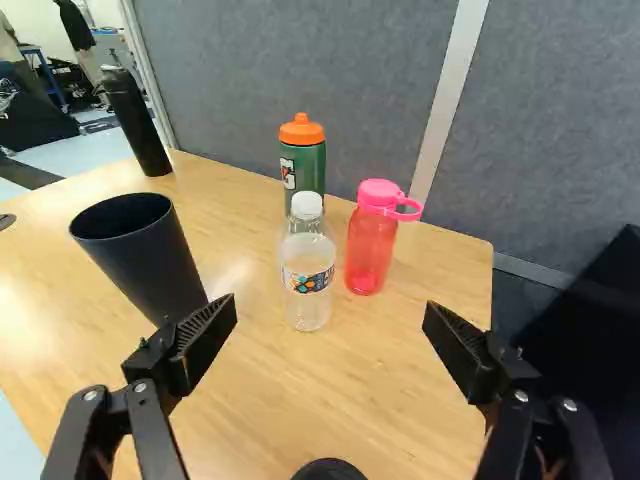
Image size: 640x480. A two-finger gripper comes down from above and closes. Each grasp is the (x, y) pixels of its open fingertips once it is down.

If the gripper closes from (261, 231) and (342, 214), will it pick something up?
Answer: Yes

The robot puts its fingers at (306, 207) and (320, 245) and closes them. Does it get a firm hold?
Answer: Yes

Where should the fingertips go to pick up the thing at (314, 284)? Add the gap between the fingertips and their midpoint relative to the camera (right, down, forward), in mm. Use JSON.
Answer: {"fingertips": [[269, 229], [336, 216]], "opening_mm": 69, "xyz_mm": [-24, -26, 236]}

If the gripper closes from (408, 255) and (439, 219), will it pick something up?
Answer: No

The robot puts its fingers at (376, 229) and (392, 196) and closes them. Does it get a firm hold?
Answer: Yes

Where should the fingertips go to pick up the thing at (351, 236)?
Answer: [[353, 203], [424, 215]]

